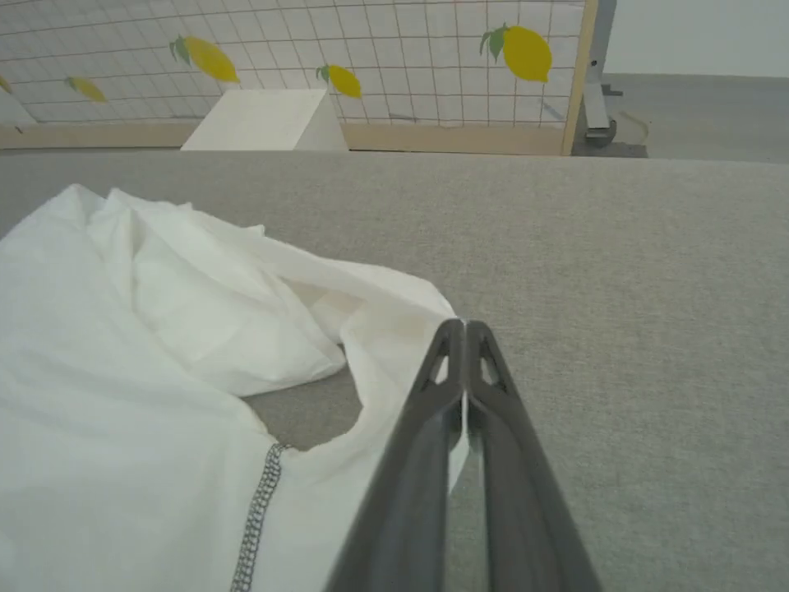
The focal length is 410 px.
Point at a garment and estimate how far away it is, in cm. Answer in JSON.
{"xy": [131, 329], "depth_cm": 19.3}
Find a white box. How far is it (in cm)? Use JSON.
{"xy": [262, 119], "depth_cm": 74.3}
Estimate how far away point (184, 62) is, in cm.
77.0
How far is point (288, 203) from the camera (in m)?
0.275
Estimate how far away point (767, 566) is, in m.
0.138
